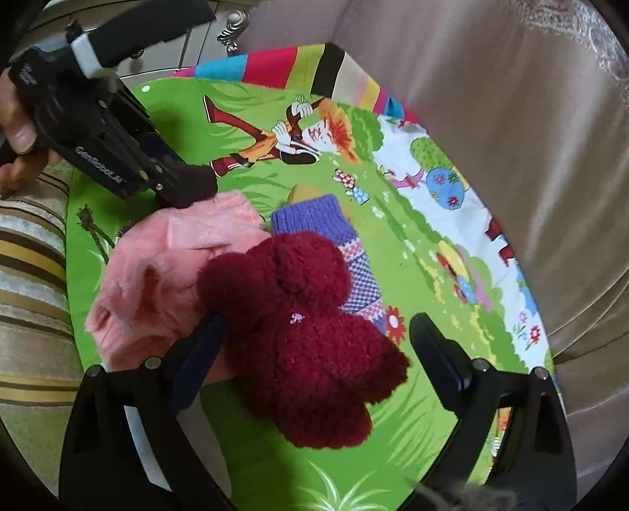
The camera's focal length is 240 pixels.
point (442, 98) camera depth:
39.7 cm
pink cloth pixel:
(165, 275)
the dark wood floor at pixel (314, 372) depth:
Can't see any dark wood floor
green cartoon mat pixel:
(413, 412)
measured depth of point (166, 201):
16.4 cm
